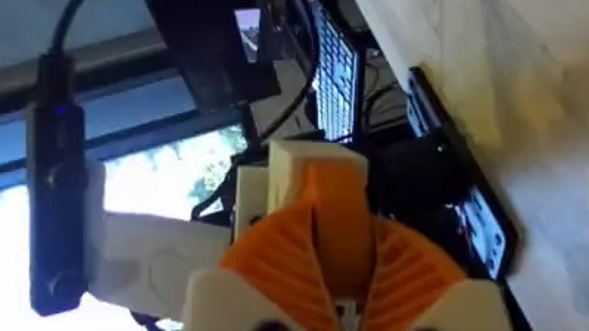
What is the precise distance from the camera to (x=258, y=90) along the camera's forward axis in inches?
99.38

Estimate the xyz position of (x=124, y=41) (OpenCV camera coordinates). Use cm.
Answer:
(-125.9, -92.0, 420.8)

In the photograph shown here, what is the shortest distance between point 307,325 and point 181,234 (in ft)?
0.642

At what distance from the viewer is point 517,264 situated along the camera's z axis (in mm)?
387

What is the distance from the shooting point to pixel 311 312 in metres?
0.161

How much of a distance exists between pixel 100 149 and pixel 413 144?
4006 millimetres

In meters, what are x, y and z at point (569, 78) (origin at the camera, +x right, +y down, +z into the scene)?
(0.134, -0.042, 0.254)

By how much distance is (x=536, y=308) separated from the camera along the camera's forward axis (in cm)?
37.2

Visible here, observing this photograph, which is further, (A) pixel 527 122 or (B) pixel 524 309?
(B) pixel 524 309

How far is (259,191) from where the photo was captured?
0.272m

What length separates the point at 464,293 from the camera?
0.154m

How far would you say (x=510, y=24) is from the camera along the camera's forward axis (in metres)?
0.299

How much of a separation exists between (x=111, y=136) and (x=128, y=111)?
23.2 centimetres

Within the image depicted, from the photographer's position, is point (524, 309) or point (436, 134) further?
point (436, 134)

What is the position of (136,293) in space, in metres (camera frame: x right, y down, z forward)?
(-0.095, 0.078, 0.332)

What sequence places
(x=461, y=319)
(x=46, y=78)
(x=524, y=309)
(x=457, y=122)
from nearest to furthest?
(x=461, y=319) → (x=46, y=78) → (x=524, y=309) → (x=457, y=122)

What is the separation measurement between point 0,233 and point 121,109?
120.0 cm

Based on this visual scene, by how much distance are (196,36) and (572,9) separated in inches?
84.58

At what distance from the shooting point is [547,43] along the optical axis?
265 millimetres

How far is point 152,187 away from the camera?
4.059m

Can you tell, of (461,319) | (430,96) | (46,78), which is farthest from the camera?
(430,96)

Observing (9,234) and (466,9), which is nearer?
(466,9)

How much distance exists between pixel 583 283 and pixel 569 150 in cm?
8.3
